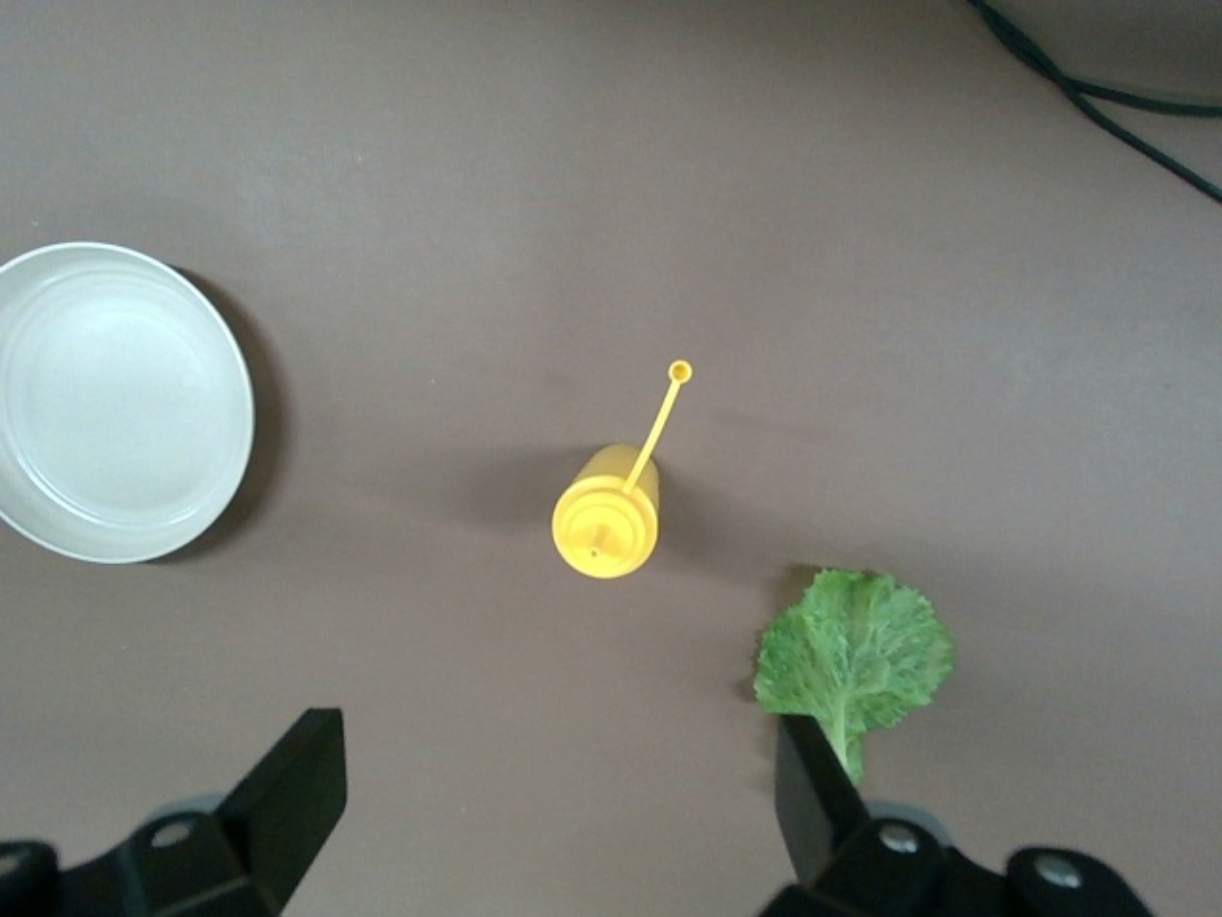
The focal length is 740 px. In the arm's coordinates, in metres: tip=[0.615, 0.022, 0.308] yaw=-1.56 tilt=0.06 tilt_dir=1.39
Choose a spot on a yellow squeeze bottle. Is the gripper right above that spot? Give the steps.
Yellow squeeze bottle: pixel (604, 520)
Going straight down, the gripper lands at: (606, 562)
Error right in the picture ≈ -0.001 m
Error up in the picture ≈ 0.018 m
Picture right, in the arm's axes = (cos(yaw), sin(yaw)) = (cos(-1.56), sin(-1.56)) = (0.011, -1.000)
Picture up, in the arm's axes = (-sin(yaw), cos(yaw)) = (1.000, 0.011)
Move = error right × picture right + error up × picture up = -0.001 × (0.011, -1.000) + 0.018 × (1.000, 0.011) = (0.018, 0.001) m
Goal = tip + move = (0.615, 0.022) + (0.018, 0.001) = (0.633, 0.023) m
Length of the move = √(0.018² + 0.001²) = 0.018 m
Lined up (within 0.02 m)? 0.018 < 0.02, so yes
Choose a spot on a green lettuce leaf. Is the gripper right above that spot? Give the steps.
Green lettuce leaf: pixel (860, 654)
Going straight down, the gripper lands at: (606, 562)
Error right in the picture ≈ 0.148 m
Error up in the picture ≈ -0.094 m
Picture right, in the arm's axes = (cos(yaw), sin(yaw)) = (cos(-1.56), sin(-1.56)) = (0.011, -1.000)
Picture up, in the arm's axes = (-sin(yaw), cos(yaw)) = (1.000, 0.011)
Move = error right × picture right + error up × picture up = 0.148 × (0.011, -1.000) + (-0.094) × (1.000, 0.011) = (-0.092, -0.149) m
Goal = tip + move = (0.615, 0.022) + (-0.092, -0.149) = (0.523, -0.127) m
Length of the move = √((-0.092)² + (-0.149)²) = 0.175 m
Lined up (within 0.02 m)? 0.175 ≥ 0.02, so no
